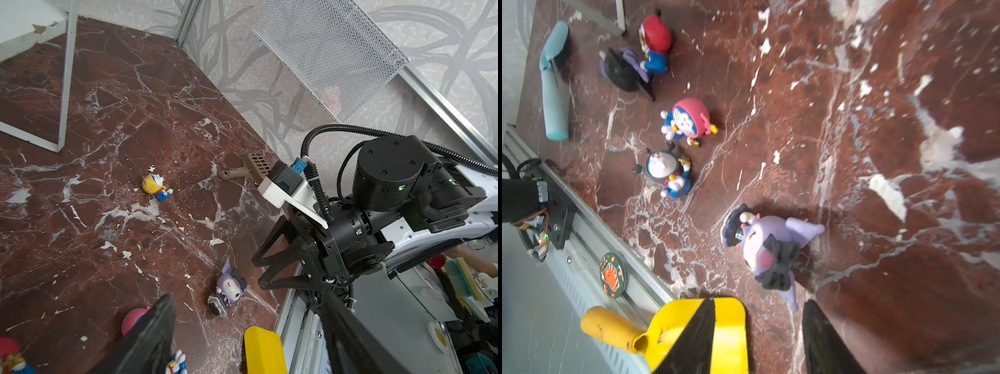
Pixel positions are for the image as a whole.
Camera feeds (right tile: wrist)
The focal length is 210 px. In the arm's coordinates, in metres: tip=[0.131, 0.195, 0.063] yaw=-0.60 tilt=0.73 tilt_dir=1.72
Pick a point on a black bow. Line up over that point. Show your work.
Black bow: pixel (771, 249)
Going straight down, the gripper lands at: (779, 285)
Offset right in the picture ≈ -0.004 m
Offset up in the picture ≈ 0.019 m
Picture right, in the arm's axes = (cos(yaw), sin(yaw)) = (cos(-0.60), sin(-0.60)) = (0.825, -0.565)
Picture up, in the arm's axes = (-sin(yaw), cos(yaw)) = (0.565, 0.825)
Move = offset right · picture right + offset up · picture up = -0.004 · (0.825, -0.565) + 0.019 · (0.565, 0.825) = (0.007, 0.018) m
Target = tip + move = (0.131, 0.195) + (0.007, 0.018) = (0.138, 0.213) m
Length of the move = √(0.007² + 0.018²) = 0.019 m
Lined up to begin with (within 0.02 m)? 0.019 < 0.02, so yes
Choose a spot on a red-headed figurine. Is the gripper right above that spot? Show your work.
Red-headed figurine: pixel (655, 39)
Going straight down, the gripper lands at: (779, 285)
Offset right in the picture ≈ -0.127 m
Offset up in the picture ≈ 0.186 m
Picture right, in the arm's axes = (cos(yaw), sin(yaw)) = (cos(-0.60), sin(-0.60)) = (0.825, -0.565)
Picture up, in the arm's axes = (-sin(yaw), cos(yaw)) = (0.565, 0.825)
Move = offset right · picture right + offset up · picture up = -0.127 · (0.825, -0.565) + 0.186 · (0.565, 0.825) = (0.000, 0.225) m
Target = tip + move = (0.131, 0.195) + (0.000, 0.225) = (0.131, 0.420) m
Length of the move = √(0.000² + 0.225²) = 0.225 m
Lined up (within 0.02 m)? 0.225 ≥ 0.02, so no
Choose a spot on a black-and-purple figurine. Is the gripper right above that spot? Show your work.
Black-and-purple figurine: pixel (623, 71)
Going straight down, the gripper lands at: (779, 285)
Offset right in the picture ≈ -0.170 m
Offset up in the picture ≈ 0.166 m
Picture right, in the arm's axes = (cos(yaw), sin(yaw)) = (cos(-0.60), sin(-0.60)) = (0.825, -0.565)
Picture up, in the arm's axes = (-sin(yaw), cos(yaw)) = (0.565, 0.825)
Move = offset right · picture right + offset up · picture up = -0.170 · (0.825, -0.565) + 0.166 · (0.565, 0.825) = (-0.046, 0.233) m
Target = tip + move = (0.131, 0.195) + (-0.046, 0.233) = (0.085, 0.428) m
Length of the move = √((-0.046)² + 0.233²) = 0.237 m
Lined up (within 0.02 m)? 0.237 ≥ 0.02, so no
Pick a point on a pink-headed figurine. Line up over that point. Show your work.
Pink-headed figurine: pixel (687, 117)
Going straight down, the gripper lands at: (779, 285)
Offset right in the picture ≈ -0.079 m
Offset up in the picture ≈ 0.106 m
Picture right, in the arm's axes = (cos(yaw), sin(yaw)) = (cos(-0.60), sin(-0.60)) = (0.825, -0.565)
Picture up, in the arm's axes = (-sin(yaw), cos(yaw)) = (0.565, 0.825)
Move = offset right · picture right + offset up · picture up = -0.079 · (0.825, -0.565) + 0.106 · (0.565, 0.825) = (-0.005, 0.132) m
Target = tip + move = (0.131, 0.195) + (-0.005, 0.132) = (0.126, 0.327) m
Length of the move = √((-0.005)² + 0.132²) = 0.132 m
Lined up to begin with (within 0.02 m)? 0.132 ≥ 0.02, so no
